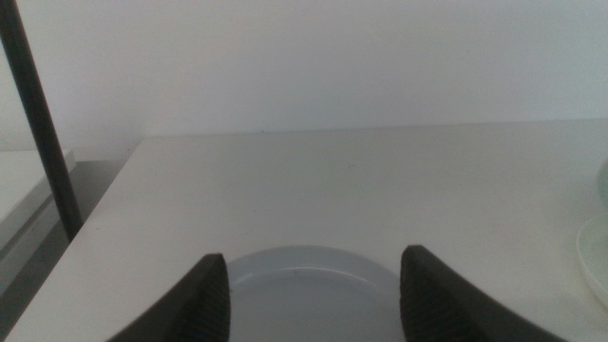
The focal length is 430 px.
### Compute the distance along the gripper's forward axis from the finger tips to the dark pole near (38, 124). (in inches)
11 inches.

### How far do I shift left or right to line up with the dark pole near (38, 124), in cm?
Left by 25 centimetres.

